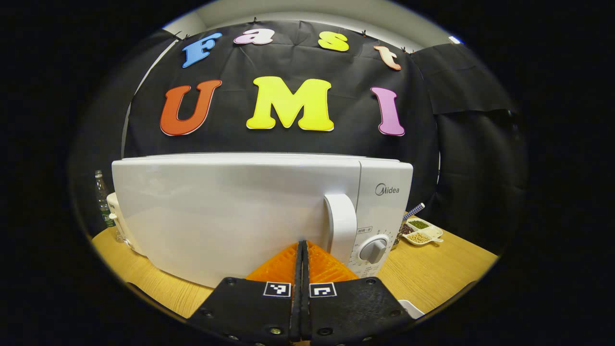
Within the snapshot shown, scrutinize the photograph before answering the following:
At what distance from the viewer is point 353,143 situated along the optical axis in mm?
595

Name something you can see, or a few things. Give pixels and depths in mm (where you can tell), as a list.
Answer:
- divided dish [423, 232]: 327 mm
- wooden table [432, 274]
- white appliance [117, 218]
- bottle [102, 202]
- round dial [374, 250]: 138 mm
- white microwave [230, 216]: 119 mm

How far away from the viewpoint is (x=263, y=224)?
0.124m

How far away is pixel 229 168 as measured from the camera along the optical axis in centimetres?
11.3

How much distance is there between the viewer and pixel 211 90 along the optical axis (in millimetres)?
461

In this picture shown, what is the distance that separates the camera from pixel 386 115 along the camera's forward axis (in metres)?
0.598

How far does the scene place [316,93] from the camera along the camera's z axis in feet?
1.833

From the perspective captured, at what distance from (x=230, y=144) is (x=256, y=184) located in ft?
1.572

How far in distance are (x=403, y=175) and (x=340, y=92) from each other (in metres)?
0.609

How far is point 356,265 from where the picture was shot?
0.477ft

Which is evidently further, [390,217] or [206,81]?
[206,81]

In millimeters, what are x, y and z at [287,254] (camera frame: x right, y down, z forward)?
(-16, 76, 113)

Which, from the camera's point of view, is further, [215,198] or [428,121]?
[428,121]

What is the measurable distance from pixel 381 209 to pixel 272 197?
10.5 centimetres

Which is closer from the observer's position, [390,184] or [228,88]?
[390,184]

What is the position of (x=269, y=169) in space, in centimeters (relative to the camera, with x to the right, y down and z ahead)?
(-2.9, -0.5, 11.8)

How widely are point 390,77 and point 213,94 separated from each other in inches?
35.69

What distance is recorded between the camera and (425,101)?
637 mm
